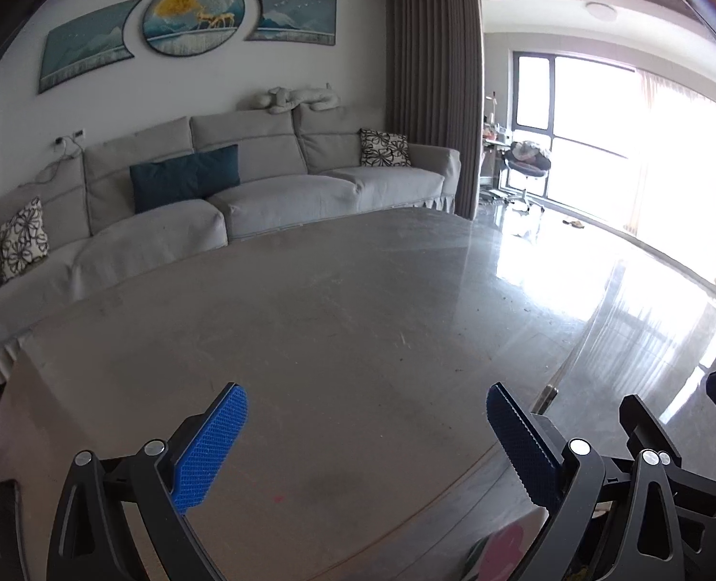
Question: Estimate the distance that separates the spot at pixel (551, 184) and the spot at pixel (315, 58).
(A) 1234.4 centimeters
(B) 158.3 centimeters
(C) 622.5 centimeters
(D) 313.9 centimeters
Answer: (D) 313.9 centimeters

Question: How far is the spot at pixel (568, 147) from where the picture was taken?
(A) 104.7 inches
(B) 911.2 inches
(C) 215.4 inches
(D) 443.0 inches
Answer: (A) 104.7 inches

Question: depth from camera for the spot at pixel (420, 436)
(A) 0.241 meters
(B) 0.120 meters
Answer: (A) 0.241 meters

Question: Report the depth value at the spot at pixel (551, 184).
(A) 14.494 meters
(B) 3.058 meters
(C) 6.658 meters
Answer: (B) 3.058 meters

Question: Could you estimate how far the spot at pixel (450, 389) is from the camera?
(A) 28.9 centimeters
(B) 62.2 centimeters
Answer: (A) 28.9 centimeters

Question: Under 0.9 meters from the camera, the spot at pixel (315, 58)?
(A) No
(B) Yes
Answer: (A) No

